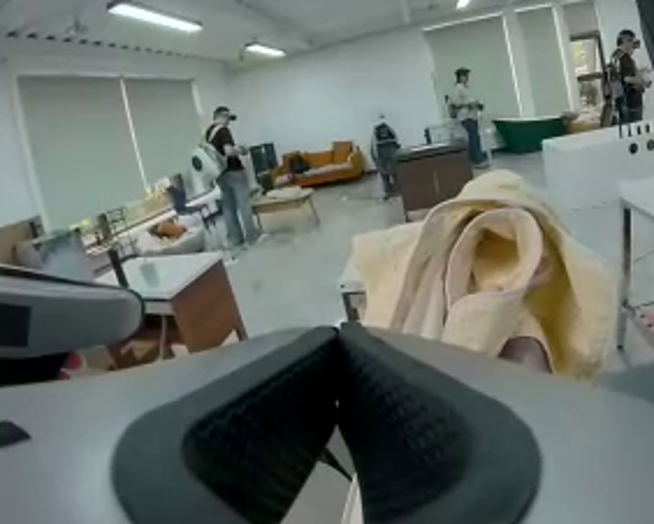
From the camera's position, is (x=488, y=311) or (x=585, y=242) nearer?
(x=488, y=311)

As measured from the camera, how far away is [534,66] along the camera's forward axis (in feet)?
12.65

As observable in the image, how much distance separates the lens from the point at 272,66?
425.9 centimetres

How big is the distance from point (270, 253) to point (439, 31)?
3.68 m

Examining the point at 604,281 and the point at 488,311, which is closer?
the point at 604,281

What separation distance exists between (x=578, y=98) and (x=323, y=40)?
12.384 ft

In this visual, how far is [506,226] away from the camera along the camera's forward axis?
240 millimetres

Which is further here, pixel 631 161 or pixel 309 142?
pixel 309 142

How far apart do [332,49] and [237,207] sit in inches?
97.99

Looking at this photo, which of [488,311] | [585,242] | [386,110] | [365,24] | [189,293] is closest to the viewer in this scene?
[488,311]

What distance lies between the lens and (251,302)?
283.0 cm

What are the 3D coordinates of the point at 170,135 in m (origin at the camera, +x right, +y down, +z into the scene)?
(-2.269, -1.694, 4.537)

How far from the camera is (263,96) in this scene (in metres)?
4.45

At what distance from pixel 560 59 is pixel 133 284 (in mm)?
5474

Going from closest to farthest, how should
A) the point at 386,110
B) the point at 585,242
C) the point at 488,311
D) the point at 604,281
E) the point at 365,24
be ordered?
1. the point at 604,281
2. the point at 488,311
3. the point at 585,242
4. the point at 365,24
5. the point at 386,110

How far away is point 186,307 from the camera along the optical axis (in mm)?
1410

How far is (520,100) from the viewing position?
4.13 meters

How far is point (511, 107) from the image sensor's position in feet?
13.81

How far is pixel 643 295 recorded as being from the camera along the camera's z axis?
5.298 feet

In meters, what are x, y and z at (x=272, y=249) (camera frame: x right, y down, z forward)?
(-0.592, -0.128, 3.856)

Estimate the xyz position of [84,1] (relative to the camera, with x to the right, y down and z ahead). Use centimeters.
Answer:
(-227.8, -216.7, 220.8)

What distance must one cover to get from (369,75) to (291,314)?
339.7cm

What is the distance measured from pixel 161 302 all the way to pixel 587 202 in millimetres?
3411
